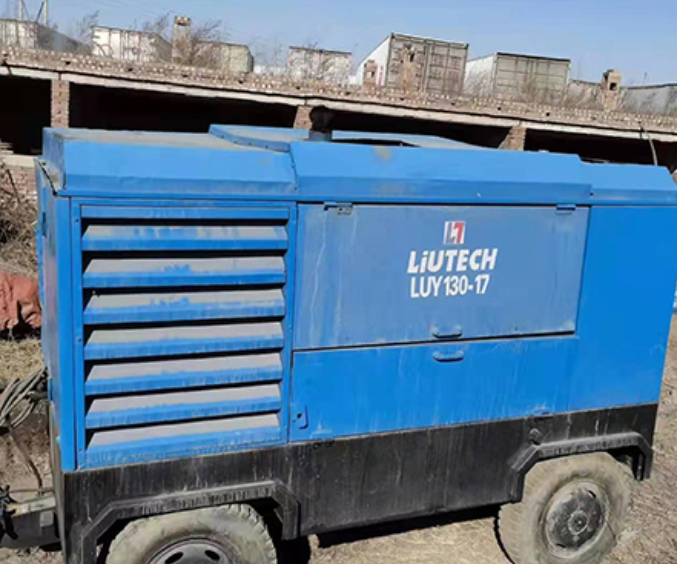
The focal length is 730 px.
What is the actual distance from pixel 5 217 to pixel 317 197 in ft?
24.3

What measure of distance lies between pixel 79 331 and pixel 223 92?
10.2 meters

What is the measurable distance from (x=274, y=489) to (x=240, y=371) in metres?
0.62

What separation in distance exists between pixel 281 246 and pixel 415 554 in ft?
8.10

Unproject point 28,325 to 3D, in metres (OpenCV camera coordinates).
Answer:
(-3.14, 0.44, 7.52)

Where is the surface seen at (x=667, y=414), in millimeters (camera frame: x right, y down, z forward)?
(3531, 1419, 7656)

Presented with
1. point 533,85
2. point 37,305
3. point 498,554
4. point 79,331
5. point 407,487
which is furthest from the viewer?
point 533,85

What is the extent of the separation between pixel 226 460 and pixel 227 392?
0.32 meters

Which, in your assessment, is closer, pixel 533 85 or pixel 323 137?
pixel 323 137

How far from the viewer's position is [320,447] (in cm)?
367

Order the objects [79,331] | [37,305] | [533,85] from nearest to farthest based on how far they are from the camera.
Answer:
[79,331]
[37,305]
[533,85]

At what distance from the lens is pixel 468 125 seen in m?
14.9

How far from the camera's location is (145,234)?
10.4ft

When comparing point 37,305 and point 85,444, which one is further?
point 37,305

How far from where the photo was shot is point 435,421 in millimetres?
3897

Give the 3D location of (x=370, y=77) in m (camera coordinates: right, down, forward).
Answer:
(1.09, -6.86, 24.63)

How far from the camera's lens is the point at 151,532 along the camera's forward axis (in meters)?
3.42

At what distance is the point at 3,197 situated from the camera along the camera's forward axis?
9725 millimetres

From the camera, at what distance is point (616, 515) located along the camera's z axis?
451 centimetres

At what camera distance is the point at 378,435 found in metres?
3.78

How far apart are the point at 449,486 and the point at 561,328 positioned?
1087 mm

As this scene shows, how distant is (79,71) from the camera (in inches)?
477

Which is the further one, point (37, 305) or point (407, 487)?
point (37, 305)
